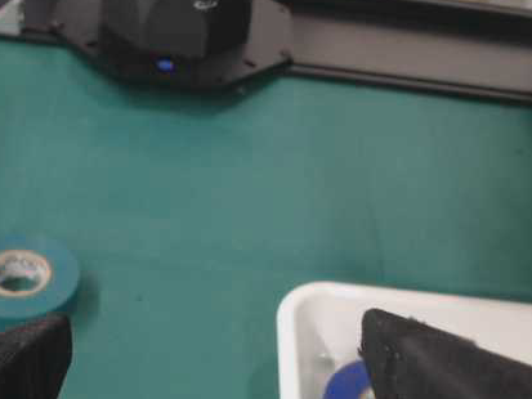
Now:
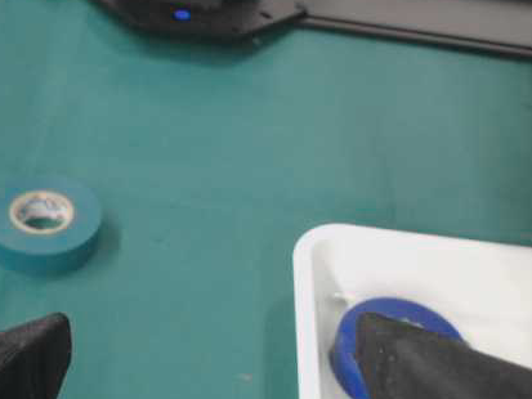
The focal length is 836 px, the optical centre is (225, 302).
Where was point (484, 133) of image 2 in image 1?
[475, 180]
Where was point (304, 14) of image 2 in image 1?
[289, 62]
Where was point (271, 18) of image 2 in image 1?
[255, 67]
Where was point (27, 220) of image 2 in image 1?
[2, 282]
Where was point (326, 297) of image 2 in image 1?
[311, 358]
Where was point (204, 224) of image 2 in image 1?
[186, 281]
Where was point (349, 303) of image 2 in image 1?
[336, 364]
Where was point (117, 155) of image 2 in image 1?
[98, 210]
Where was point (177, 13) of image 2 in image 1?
[160, 64]
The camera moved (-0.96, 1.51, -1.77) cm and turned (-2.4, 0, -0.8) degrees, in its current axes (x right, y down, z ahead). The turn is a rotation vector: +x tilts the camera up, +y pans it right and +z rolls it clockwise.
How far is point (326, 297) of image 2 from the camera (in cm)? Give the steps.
In image 1: (311, 358)
Lens distortion: small
Without the rotation = (311, 358) rotated by (2.4, 0, 0.8) degrees = (310, 324)
Shift in y = 324 - 297 = 27 px
Pixels from centre = 324 - 302 = 22 px
Depth = (focal length * move down - pixels from centre * move ahead) / shift = (836 * 1.51 - 22 * (-1.77)) / 27 = (1262.36 - (-38.94)) / 27 = 1301.3 / 27 = 48.2 cm
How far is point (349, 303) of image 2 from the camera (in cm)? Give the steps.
In image 1: (336, 364)
Lens distortion: small
Without the rotation = (336, 364) rotated by (2.4, 0, 0.8) degrees = (335, 330)
Shift in y = 330 - 303 = 27 px
Pixels from centre = 330 - 302 = 28 px
Depth = (focal length * move down - pixels from centre * move ahead) / shift = (836 * 1.51 - 28 * (-1.77)) / 27 = (1262.36 - (-49.56)) / 27 = 1311.92 / 27 = 48.6 cm
